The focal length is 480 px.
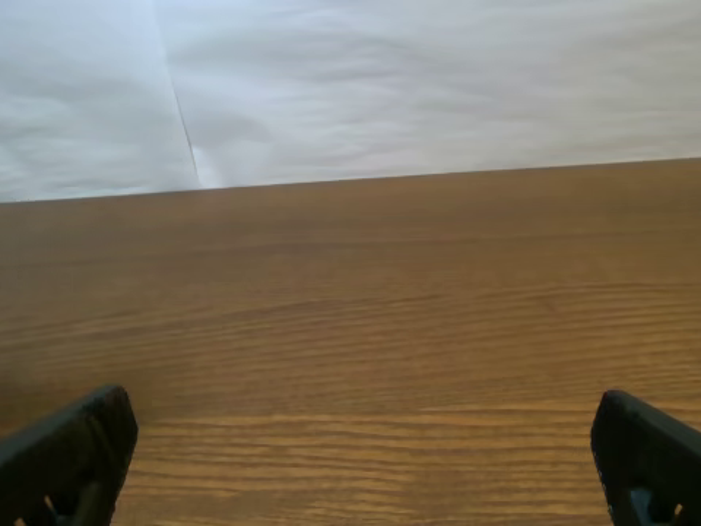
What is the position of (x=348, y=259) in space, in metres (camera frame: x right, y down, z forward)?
(-0.002, -0.003, 0.475)

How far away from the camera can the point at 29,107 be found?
1.971 ft

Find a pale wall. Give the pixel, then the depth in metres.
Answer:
[481,73], 0.562 metres

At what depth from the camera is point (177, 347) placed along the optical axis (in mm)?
386

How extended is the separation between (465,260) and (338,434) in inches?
8.80

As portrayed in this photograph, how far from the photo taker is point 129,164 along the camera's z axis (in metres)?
0.641

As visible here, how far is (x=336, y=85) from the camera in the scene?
1.885 feet

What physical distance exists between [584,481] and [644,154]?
505 mm

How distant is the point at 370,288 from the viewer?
42.9 cm

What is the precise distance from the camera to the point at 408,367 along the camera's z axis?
34.4 centimetres

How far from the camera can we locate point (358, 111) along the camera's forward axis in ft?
1.941

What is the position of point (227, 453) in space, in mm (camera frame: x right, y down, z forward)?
(-76, 117, 293)

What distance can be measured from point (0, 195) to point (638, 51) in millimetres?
841

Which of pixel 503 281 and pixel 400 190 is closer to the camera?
pixel 503 281

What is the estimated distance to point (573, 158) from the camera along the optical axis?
616mm

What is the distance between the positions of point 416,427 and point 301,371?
9.5 centimetres

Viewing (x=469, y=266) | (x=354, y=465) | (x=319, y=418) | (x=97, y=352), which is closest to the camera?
(x=354, y=465)

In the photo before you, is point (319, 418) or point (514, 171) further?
point (514, 171)
